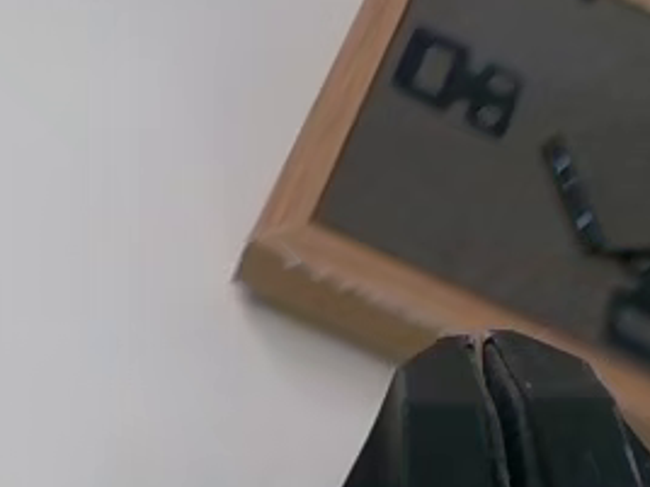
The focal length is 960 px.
Q: Work out how far the point at (578, 359) is from the camera's viewpoint.
(1) 8.3 cm
(2) 4.1 cm
A: (1)
Q: How far into the scene is the point at (585, 122), counting from the camera?
(1) 6.6 cm
(2) 14.3 cm
(3) 9.7 cm
(4) 21.0 cm
A: (4)
Q: Give the depth of the point at (578, 364) relative to the camera.
(1) 11.6 cm
(2) 16.5 cm
(3) 5.8 cm
(4) 8.2 cm
A: (4)
Q: Compute the norm of the vector from the point at (546, 39) to the point at (585, 122).
(1) 4.2 cm
(2) 2.3 cm
A: (2)
Q: How far is the point at (447, 81) from the point at (578, 359)?
(1) 3.3 cm
(2) 13.1 cm
(3) 26.4 cm
(4) 6.5 cm
A: (2)
Q: Tell me how far into the scene the point at (447, 81) sits, measured from the camera.
(1) 10.7 cm
(2) 20.6 cm
A: (2)
Q: What's the depth of the point at (491, 195) in this frame?
(1) 39.9 cm
(2) 19.5 cm
A: (2)
